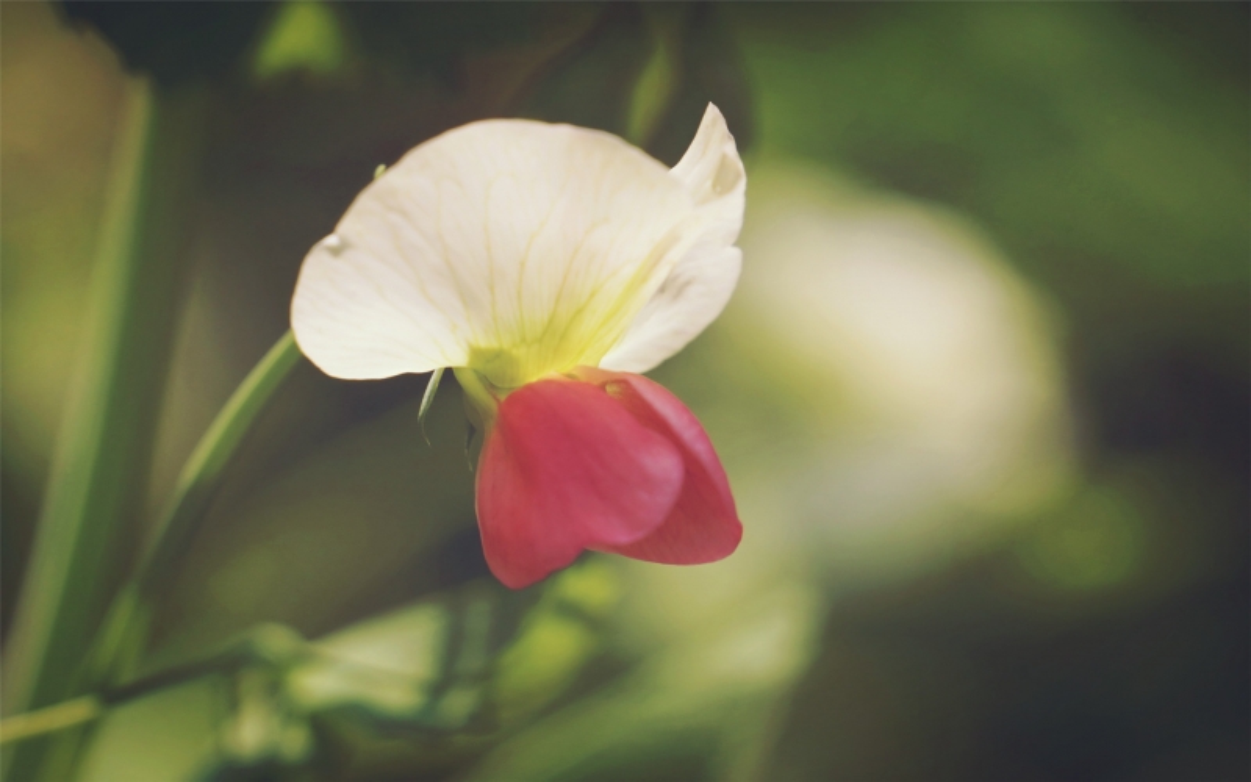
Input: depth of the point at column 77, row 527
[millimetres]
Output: 102
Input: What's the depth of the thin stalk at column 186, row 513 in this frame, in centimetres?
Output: 8.9
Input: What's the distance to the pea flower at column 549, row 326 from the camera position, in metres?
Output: 0.077
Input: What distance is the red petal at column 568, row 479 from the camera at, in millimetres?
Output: 72
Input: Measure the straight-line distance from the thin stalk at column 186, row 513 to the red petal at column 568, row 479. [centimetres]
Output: 3.5
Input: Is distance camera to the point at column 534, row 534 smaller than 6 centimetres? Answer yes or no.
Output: No
